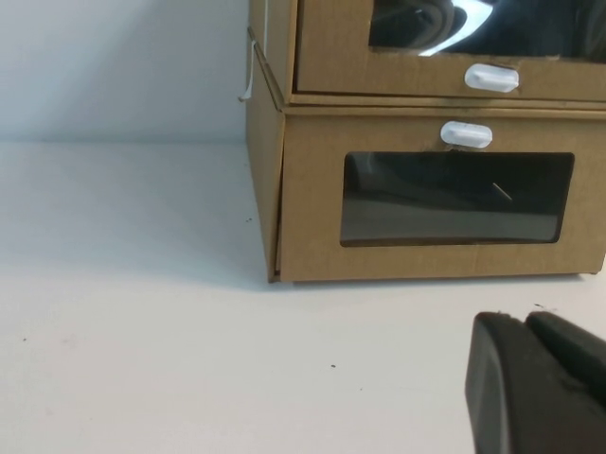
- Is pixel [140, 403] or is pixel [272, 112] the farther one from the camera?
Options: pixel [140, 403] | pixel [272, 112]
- pixel [272, 112]
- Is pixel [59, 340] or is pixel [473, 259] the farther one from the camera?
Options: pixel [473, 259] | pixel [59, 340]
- pixel [473, 259]
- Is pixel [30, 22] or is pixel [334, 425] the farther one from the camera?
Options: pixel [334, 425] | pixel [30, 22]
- pixel [30, 22]
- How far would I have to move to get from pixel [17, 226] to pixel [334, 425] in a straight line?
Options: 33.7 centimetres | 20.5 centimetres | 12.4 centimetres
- 33.7 centimetres
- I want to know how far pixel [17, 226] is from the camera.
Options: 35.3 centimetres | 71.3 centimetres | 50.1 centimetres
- 50.1 centimetres
